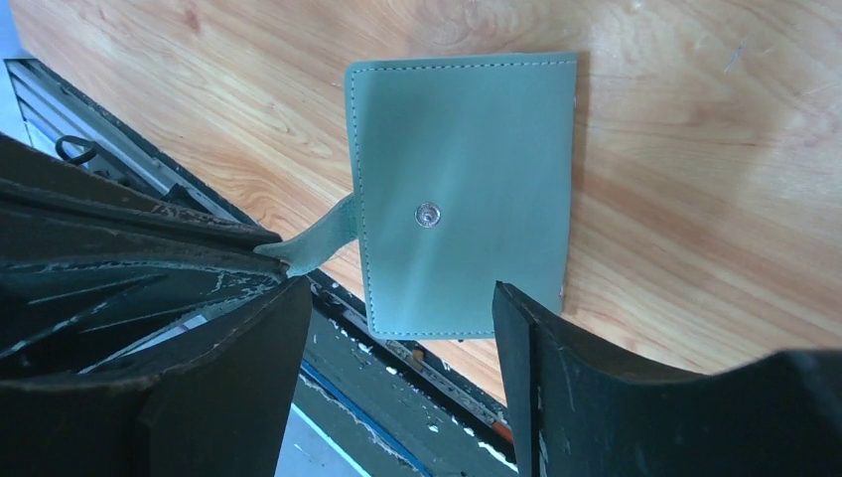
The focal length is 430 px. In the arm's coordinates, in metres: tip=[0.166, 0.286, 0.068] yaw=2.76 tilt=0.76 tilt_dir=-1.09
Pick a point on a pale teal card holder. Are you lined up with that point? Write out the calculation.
Pale teal card holder: pixel (461, 190)
Going straight down, the gripper lands at: (424, 271)
Error right in the image ~ 0.009 m
Error up in the image ~ 0.031 m
Image right, in the arm's axes = (cos(yaw), sin(yaw)) = (cos(2.76), sin(2.76)) = (-0.928, 0.372)
Image up, in the arm's axes = (-sin(yaw), cos(yaw)) = (-0.372, -0.928)
Move = error right * image right + error up * image up = 0.009 * (-0.928, 0.372) + 0.031 * (-0.372, -0.928) = (-0.020, -0.025) m
Target = tip + move = (0.166, 0.286) + (-0.020, -0.025) = (0.146, 0.261) m
Length of the move = sqrt((-0.020)**2 + (-0.025)**2) = 0.032 m
Lined up (within 0.02 m)? 0.032 >= 0.02, so no
